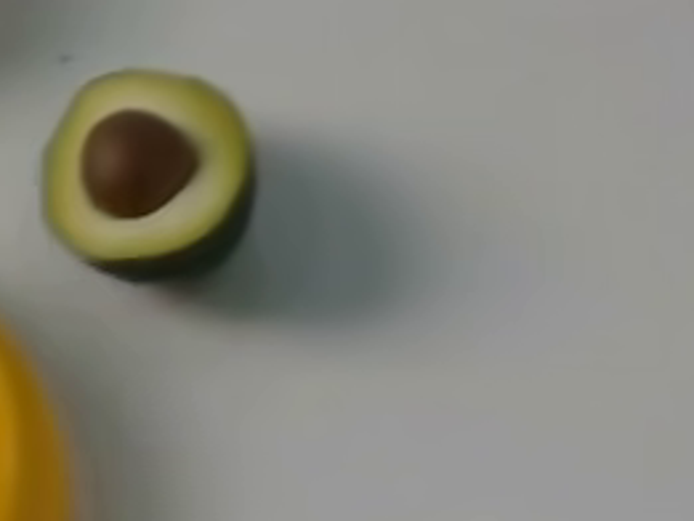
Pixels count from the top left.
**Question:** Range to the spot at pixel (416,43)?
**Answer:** 52.8 centimeters

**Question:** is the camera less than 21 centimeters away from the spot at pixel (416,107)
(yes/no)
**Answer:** No

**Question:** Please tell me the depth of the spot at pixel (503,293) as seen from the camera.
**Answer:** 46.6 centimeters

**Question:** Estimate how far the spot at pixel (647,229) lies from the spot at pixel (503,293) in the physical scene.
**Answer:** 4.9 centimeters

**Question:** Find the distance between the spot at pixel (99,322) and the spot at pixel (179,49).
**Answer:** 11.1 centimeters

